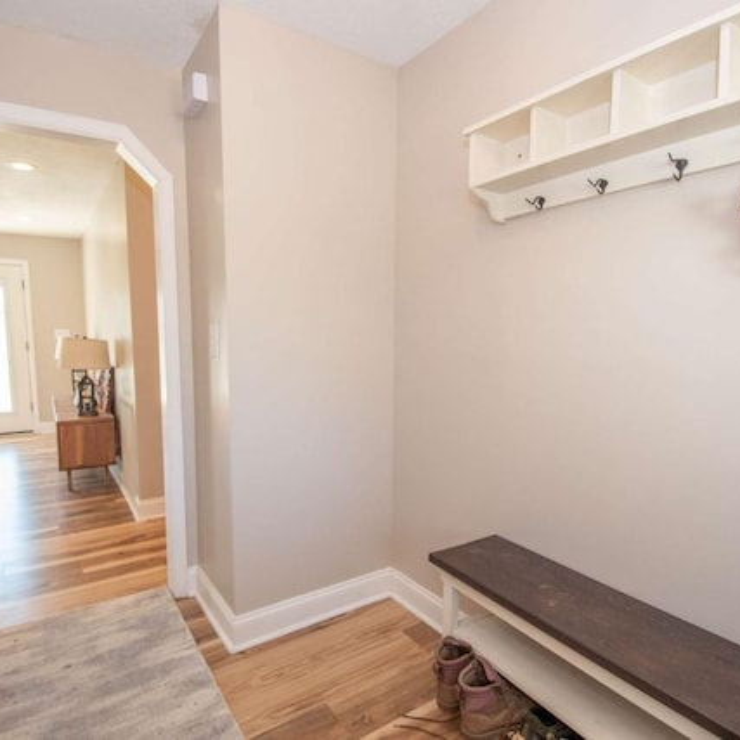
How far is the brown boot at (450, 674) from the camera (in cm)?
163.2
